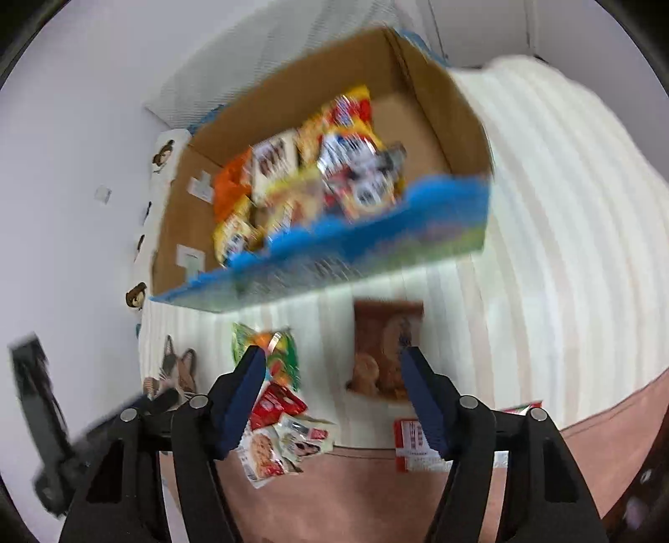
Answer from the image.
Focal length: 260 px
Let me know the depth of the red packet @ (277, 405). Reply in plain English.

It's 27.7 centimetres away.

Which one is deeper in the image, the point at (399, 98) or the pink cover @ (376, 498)? Reply in plain English.

The farther one is the point at (399, 98).

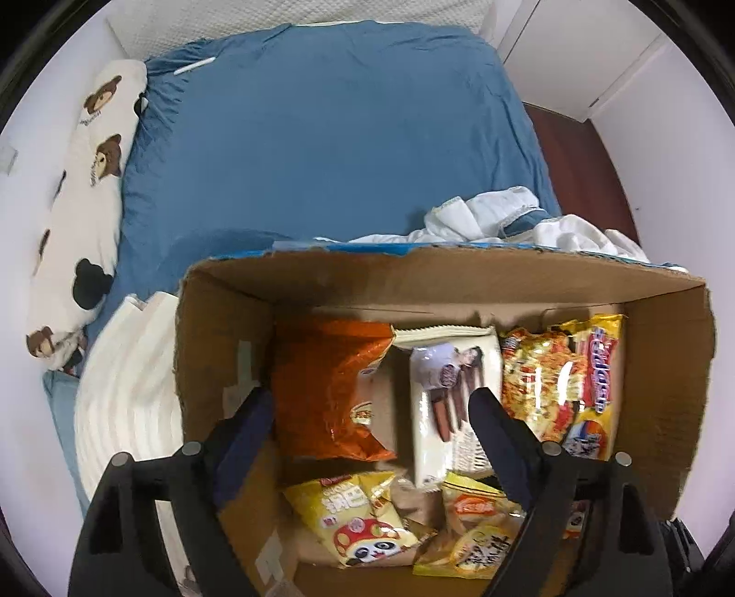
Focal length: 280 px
Let me know the depth of the yellow noodle pack @ (561, 381). Reply in plain English.

It's 15.2 centimetres away.

Which one is deeper in the image, the blue sheet @ (331, 138) or the point at (430, 421)? Reply in plain English.

The farther one is the blue sheet @ (331, 138).

